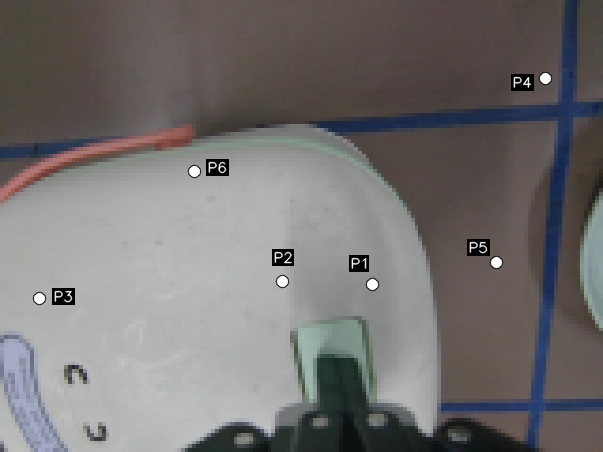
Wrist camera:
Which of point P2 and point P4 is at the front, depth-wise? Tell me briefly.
The closer one is point P2.
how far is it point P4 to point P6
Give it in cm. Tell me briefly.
Looks like 25.8 cm.
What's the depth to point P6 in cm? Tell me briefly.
About 14.5 cm.
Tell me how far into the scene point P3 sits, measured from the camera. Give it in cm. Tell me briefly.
Maybe 15.1 cm.
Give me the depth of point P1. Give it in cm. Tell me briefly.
Around 14.5 cm.
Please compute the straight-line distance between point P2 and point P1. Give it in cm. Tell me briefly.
Close to 3.0 cm.
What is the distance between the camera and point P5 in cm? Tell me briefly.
I'd estimate 32.9 cm.
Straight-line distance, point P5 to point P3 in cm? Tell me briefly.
I'd say 29.6 cm.
